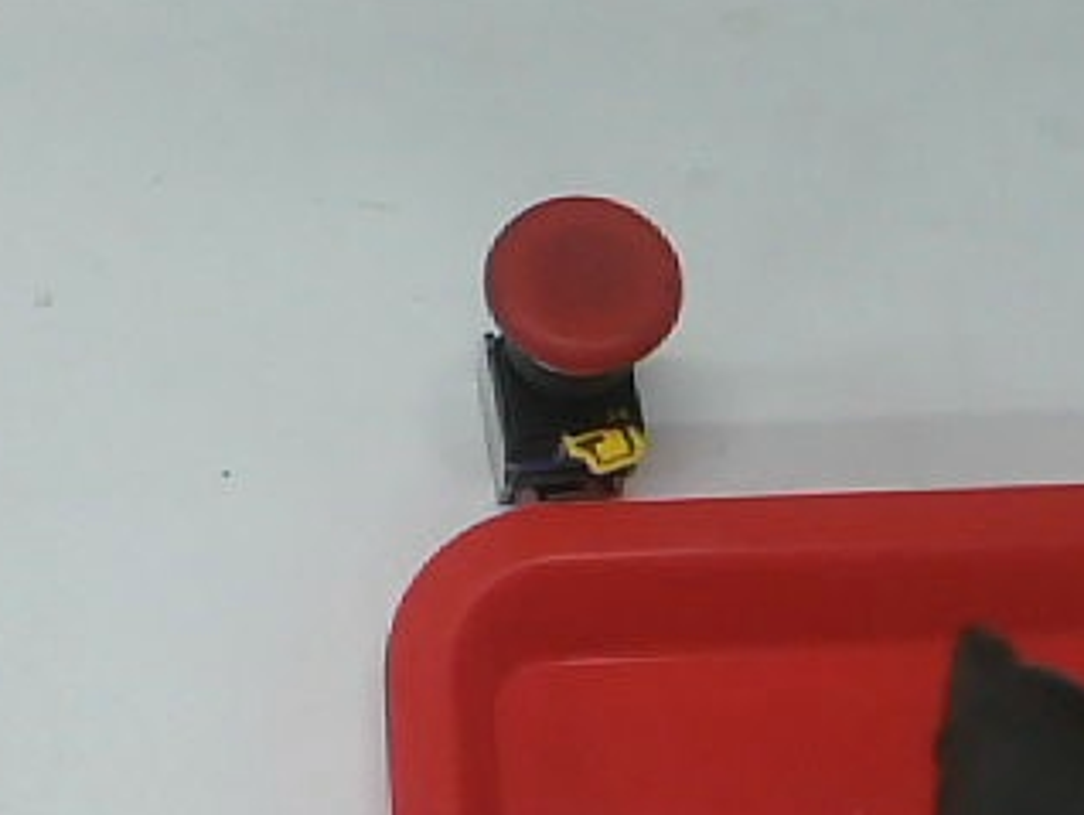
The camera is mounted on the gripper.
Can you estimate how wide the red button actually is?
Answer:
around 3.7 centimeters
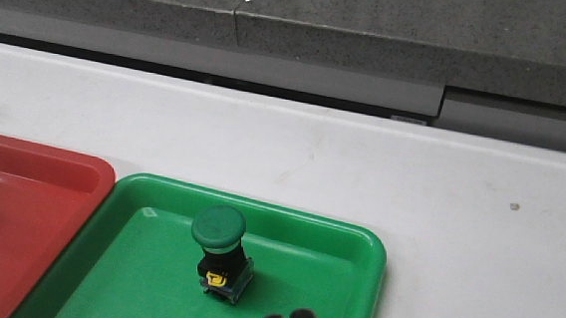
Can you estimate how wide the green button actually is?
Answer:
around 3.7 centimeters
